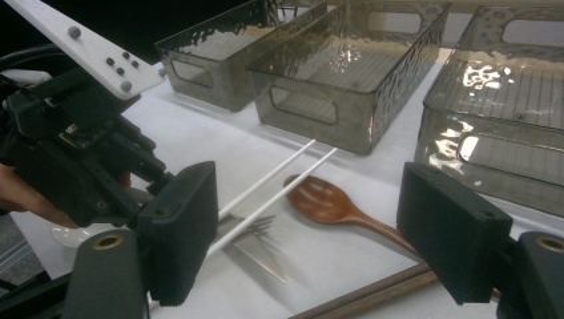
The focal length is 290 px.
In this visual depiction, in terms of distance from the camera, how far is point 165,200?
72 millimetres

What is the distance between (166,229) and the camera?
6.4 cm

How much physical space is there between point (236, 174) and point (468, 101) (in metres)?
0.290

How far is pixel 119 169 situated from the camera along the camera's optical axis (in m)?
0.226

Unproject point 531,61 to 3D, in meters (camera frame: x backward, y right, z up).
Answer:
(-0.375, 0.326, 0.128)

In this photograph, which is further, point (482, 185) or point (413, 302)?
point (482, 185)

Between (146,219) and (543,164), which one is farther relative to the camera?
(543,164)

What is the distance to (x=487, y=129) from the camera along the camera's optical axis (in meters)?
0.207

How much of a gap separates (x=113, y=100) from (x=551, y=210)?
0.326 m

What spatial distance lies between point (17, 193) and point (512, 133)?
0.322 metres

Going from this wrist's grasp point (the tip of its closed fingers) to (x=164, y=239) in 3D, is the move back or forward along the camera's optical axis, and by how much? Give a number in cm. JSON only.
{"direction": "back", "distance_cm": 4.8}

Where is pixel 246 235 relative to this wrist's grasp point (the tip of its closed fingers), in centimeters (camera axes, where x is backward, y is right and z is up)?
(-12.3, -3.7, -5.5)

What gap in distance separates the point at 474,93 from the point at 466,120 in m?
0.186

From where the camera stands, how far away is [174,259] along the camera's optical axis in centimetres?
6.6

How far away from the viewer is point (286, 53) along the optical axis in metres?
0.382

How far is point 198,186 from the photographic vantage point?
0.080 meters

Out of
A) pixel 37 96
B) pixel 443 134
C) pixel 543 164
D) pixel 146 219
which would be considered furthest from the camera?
pixel 543 164

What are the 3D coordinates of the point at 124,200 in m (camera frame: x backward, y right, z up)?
(-0.186, -0.102, -0.026)

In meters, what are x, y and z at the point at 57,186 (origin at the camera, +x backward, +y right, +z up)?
(-0.167, -0.130, -0.016)

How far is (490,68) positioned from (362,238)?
13.05 inches

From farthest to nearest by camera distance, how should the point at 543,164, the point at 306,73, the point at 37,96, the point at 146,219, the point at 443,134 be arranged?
the point at 306,73, the point at 543,164, the point at 443,134, the point at 37,96, the point at 146,219

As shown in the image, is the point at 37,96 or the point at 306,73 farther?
the point at 306,73

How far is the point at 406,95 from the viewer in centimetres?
34.3

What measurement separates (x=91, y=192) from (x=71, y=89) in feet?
0.200

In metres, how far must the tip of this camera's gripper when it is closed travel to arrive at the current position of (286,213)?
0.159

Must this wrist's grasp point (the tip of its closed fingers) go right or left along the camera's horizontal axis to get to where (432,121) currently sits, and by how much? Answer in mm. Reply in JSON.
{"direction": "right", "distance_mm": 112}

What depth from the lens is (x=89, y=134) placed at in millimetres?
187
